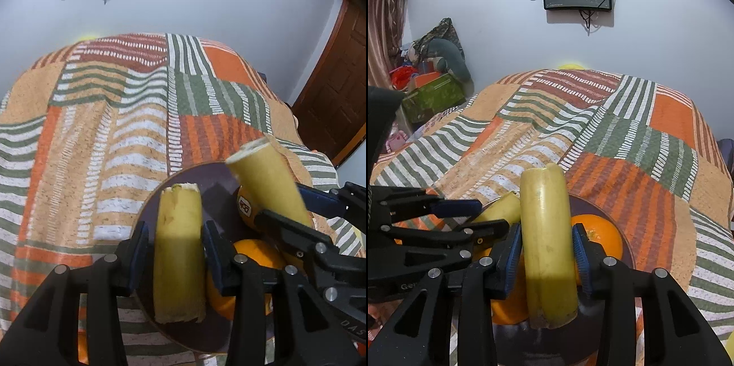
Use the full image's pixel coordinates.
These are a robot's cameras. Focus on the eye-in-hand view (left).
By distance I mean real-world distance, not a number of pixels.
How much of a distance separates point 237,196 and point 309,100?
2.103m

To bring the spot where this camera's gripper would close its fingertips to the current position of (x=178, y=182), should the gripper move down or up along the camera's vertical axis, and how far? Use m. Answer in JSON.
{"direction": "up", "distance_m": 0.035}

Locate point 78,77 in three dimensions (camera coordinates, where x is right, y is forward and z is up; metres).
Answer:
(-0.165, 0.201, 0.168)

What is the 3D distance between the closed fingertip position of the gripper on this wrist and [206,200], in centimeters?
4.6

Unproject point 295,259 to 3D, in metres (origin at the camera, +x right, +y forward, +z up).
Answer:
(0.080, 0.094, -0.054)

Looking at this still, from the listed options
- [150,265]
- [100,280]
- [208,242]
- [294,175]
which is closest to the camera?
[100,280]

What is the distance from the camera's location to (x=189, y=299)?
3.74 inches

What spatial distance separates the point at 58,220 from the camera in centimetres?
13.1

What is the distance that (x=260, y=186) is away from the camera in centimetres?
9.8

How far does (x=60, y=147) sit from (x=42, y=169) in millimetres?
35

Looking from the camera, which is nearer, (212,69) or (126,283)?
(126,283)

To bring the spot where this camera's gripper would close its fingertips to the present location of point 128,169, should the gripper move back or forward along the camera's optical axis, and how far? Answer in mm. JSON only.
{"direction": "forward", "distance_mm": 31}

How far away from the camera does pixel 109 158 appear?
17.6cm

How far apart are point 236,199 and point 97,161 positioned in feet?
0.512

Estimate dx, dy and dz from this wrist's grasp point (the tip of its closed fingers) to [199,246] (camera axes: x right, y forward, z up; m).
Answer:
(0.016, -0.014, -0.011)

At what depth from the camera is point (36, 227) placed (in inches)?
4.39

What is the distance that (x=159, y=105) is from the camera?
0.215 meters

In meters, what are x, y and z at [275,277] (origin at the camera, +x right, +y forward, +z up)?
(0.044, 0.065, -0.045)

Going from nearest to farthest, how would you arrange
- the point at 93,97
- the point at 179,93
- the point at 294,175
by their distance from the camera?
the point at 93,97 < the point at 294,175 < the point at 179,93

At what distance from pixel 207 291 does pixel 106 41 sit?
17.68 inches

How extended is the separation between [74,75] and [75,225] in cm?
23.7

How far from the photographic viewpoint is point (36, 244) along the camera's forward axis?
0.106m

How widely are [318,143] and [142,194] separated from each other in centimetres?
207.5

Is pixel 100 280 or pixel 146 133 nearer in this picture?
pixel 100 280

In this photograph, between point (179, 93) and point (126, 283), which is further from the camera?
point (179, 93)

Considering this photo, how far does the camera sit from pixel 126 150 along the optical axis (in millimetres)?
174

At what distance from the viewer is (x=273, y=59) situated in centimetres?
112.1
